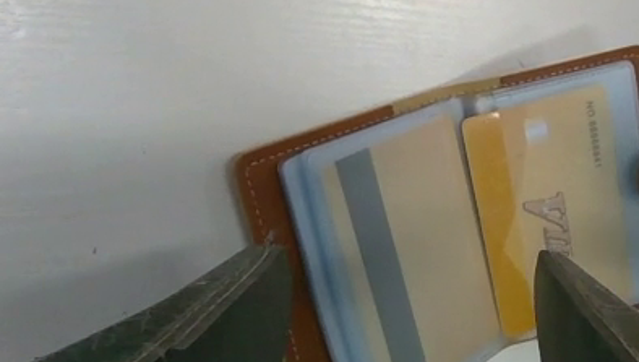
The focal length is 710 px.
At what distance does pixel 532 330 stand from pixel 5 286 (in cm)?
17.6

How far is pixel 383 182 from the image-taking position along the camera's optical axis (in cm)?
22.1

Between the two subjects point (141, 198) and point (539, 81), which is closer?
point (141, 198)

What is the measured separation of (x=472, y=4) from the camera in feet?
0.797

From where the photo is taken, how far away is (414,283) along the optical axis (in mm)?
230

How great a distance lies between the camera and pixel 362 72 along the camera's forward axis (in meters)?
0.224

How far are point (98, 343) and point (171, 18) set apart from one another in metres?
0.117

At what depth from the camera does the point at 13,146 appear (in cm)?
18.0

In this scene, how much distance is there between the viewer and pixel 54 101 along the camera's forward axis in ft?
0.601

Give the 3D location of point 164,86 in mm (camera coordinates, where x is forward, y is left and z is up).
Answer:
(196, 40, 25)

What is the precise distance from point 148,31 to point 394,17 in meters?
0.079

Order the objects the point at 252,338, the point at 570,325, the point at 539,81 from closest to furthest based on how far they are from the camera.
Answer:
the point at 570,325
the point at 252,338
the point at 539,81

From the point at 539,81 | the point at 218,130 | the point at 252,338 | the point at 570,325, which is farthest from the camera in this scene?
the point at 539,81

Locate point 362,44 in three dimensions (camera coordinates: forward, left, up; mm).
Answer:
(223, -14, 43)

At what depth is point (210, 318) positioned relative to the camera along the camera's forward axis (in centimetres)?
10.5

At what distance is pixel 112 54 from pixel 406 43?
9.2 centimetres

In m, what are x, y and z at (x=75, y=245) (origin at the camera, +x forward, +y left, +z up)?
(0.189, 0.060, -0.016)

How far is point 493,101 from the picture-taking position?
0.784 ft

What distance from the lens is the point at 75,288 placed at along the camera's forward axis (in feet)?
0.624

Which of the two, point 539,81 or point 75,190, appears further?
point 539,81

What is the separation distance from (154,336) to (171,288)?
0.107m

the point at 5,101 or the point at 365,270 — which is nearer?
the point at 5,101
